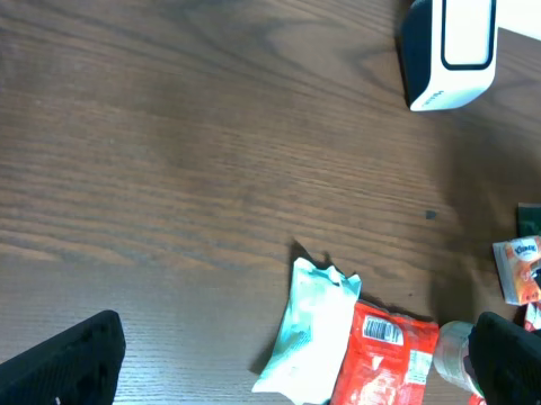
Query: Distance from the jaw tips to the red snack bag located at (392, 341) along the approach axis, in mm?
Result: About 195 millimetres.
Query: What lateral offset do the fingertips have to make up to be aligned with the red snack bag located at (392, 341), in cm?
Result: 9.9 centimetres right, roughly.
